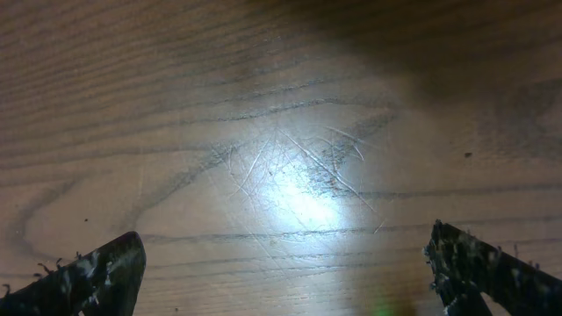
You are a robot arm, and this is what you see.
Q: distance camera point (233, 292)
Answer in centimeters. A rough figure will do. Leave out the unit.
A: 20
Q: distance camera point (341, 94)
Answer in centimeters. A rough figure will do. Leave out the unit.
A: 14
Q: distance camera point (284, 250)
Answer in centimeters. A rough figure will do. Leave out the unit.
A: 18
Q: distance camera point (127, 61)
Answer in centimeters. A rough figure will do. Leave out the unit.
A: 14
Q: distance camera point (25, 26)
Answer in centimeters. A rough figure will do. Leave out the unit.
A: 14
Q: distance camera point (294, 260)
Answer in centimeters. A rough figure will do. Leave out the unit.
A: 18
